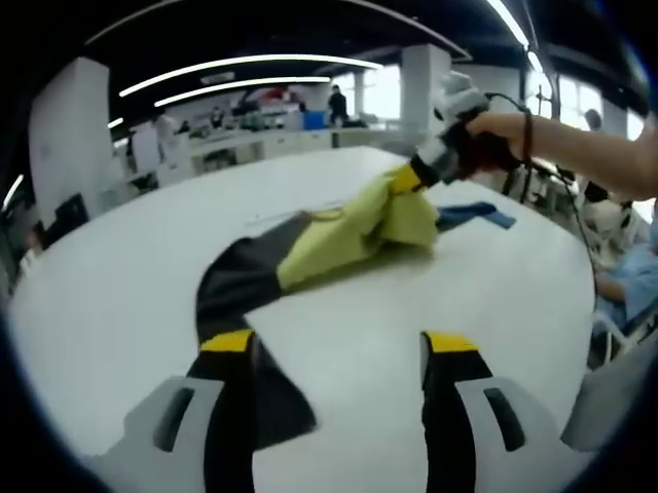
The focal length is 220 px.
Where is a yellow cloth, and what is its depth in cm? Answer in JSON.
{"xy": [387, 213], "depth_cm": 28.9}
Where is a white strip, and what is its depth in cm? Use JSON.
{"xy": [270, 79], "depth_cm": 446.4}
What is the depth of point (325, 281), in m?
0.28
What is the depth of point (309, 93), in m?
4.96
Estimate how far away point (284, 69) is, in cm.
439.6
